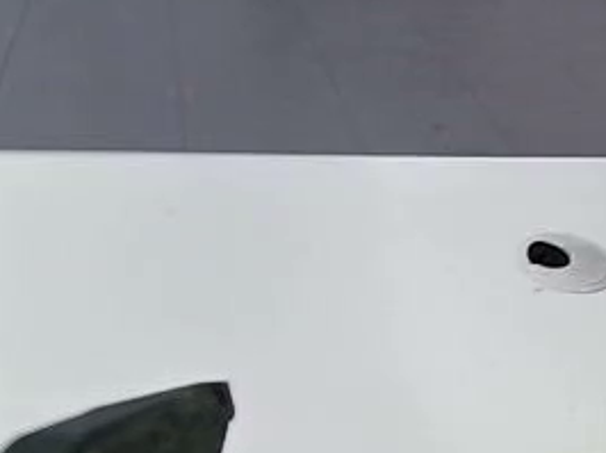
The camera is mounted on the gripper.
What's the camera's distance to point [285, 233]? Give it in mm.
419 millimetres
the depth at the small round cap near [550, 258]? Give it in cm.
40.6 centimetres
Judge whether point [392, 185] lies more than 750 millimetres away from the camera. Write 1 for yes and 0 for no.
0
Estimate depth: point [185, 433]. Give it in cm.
8.8 centimetres
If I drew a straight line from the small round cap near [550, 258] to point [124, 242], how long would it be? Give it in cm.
24.4 centimetres
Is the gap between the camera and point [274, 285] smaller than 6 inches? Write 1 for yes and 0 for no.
0
